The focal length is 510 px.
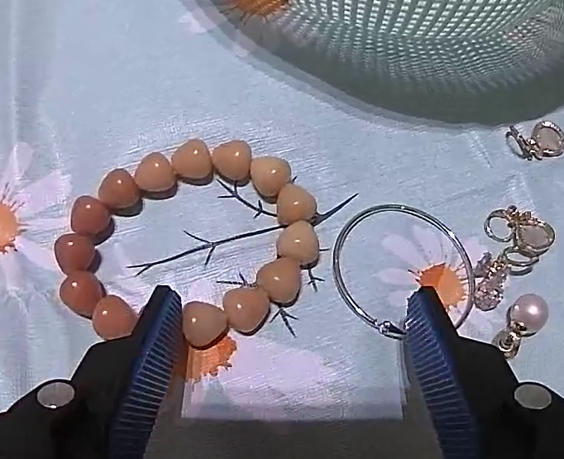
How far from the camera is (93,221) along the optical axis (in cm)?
14.4

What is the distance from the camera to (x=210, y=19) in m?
0.179

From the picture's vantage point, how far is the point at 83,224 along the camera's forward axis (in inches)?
5.66

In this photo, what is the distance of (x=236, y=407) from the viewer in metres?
0.128

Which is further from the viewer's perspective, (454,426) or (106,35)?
(106,35)

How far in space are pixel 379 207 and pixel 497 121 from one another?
0.060 m

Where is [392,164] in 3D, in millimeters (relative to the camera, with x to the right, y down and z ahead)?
(36, -21, 162)

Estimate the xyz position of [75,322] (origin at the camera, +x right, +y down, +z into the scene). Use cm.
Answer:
(-5.7, 2.7, 13.3)

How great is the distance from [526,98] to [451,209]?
0.063 m

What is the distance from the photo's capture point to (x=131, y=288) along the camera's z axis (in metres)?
0.139

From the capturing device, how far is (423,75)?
0.579 feet

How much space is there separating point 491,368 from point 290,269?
66 mm

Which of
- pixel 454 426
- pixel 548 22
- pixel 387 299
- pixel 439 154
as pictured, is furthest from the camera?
pixel 548 22

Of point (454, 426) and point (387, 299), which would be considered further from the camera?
point (387, 299)

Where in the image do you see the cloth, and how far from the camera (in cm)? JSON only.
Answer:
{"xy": [29, 61], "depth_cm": 16.6}

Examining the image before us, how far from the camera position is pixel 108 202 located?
147mm

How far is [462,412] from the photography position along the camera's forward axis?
83mm

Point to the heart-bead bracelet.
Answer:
[186, 239]

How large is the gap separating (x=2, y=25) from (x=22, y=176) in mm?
74
